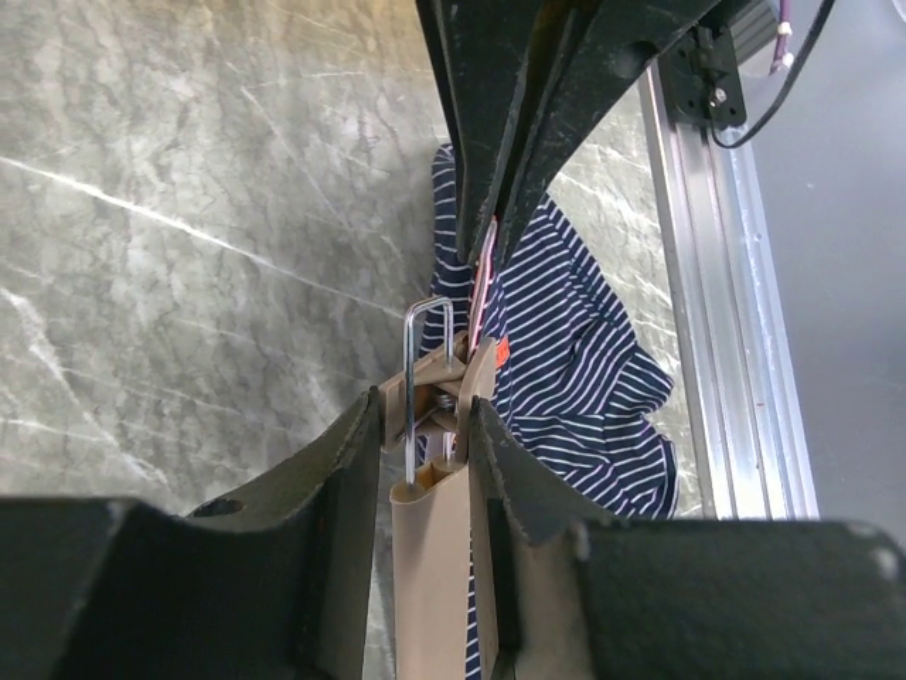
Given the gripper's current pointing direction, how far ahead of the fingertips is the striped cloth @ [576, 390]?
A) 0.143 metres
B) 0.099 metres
B) 0.099 metres
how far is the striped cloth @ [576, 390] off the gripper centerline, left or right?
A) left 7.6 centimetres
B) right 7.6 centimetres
B) right 7.6 centimetres
